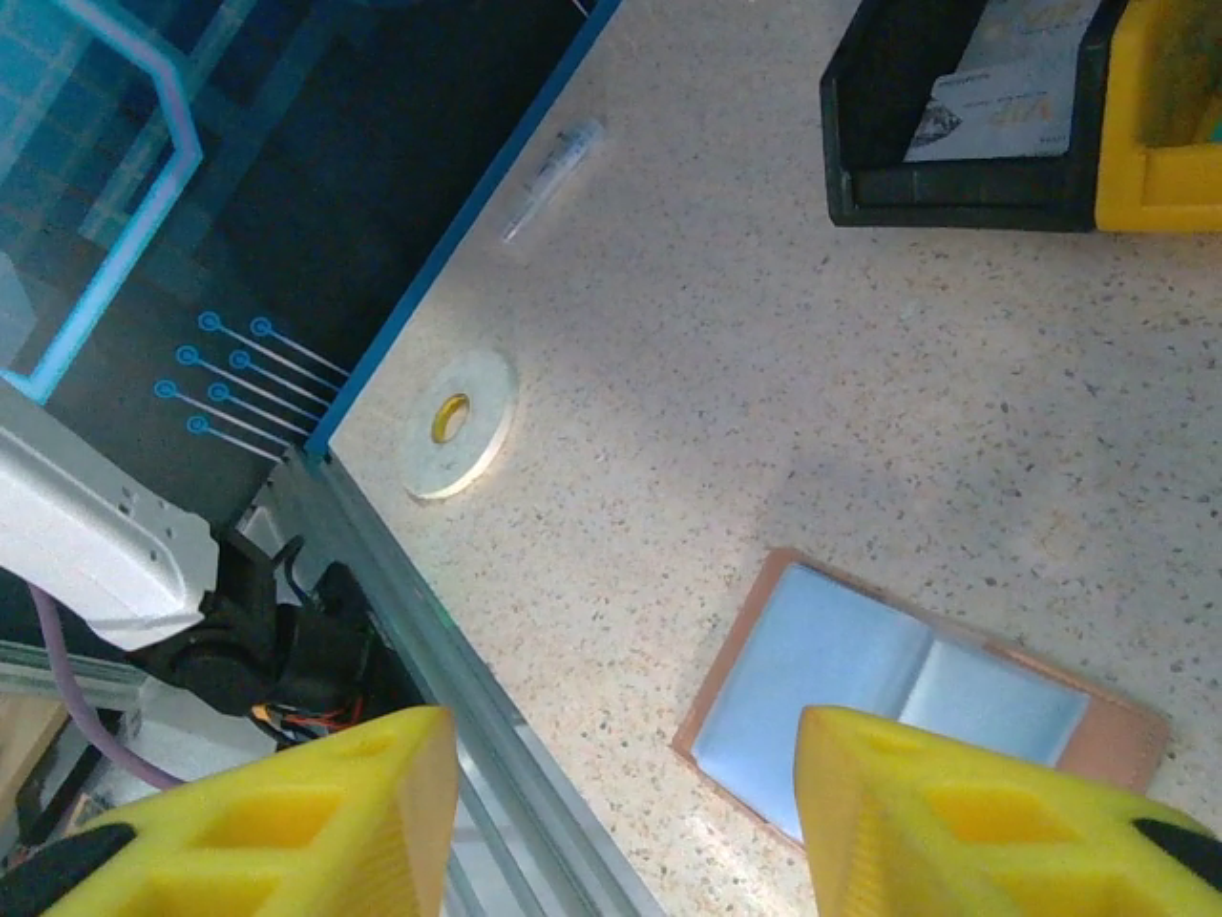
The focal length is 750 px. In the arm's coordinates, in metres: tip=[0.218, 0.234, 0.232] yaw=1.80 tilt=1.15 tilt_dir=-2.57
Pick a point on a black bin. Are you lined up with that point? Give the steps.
Black bin: at (902, 42)
Spot straight below the gripper: (1037, 861)
Error right in the picture ~ 0.053 m, after correcting for the viewing angle (in raw pixels, the point is left of the landing spot)
Error up in the picture ~ 0.346 m
Picture right, in the arm's axes = (cos(yaw), sin(yaw)) = (cos(1.80), sin(1.80)) = (-0.227, 0.974)
Picture up, in the arm's axes = (-sin(yaw), cos(yaw)) = (-0.974, -0.227)
Move = error right * picture right + error up * picture up = 0.053 * (-0.227, 0.974) + 0.346 * (-0.974, -0.227) = (-0.349, -0.027) m
Target = tip + move = (0.218, 0.234) + (-0.349, -0.027) = (-0.131, 0.207) m
Length of the move = sqrt((-0.349)**2 + (-0.027)**2) = 0.350 m
Lined up (within 0.02 m)? 0.350 >= 0.02, so no
